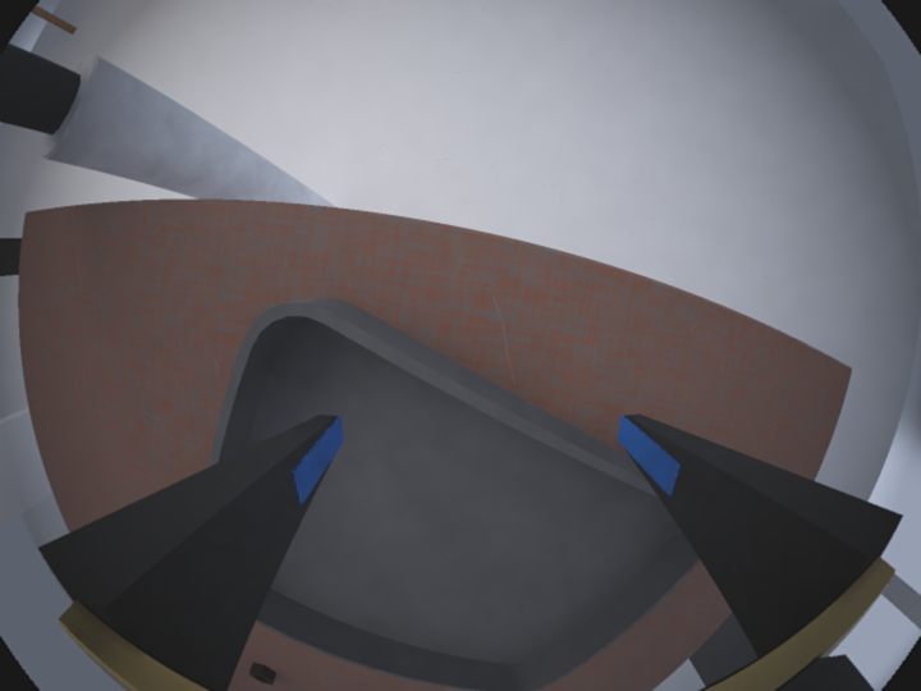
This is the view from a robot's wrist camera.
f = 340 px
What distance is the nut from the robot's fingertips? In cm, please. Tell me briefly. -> Straight-line range from the fingertips to the nut: 36.0 cm.
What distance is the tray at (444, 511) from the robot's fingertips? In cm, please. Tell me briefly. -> Straight-line range from the fingertips to the tray: 6.5 cm.
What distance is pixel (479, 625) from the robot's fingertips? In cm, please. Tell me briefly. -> Straight-line range from the fingertips to pixel (479, 625): 16.4 cm.
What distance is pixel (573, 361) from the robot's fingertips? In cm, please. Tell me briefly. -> Straight-line range from the fingertips to pixel (573, 361): 5.6 cm.
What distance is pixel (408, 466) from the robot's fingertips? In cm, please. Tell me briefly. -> Straight-line range from the fingertips to pixel (408, 466): 5.2 cm.
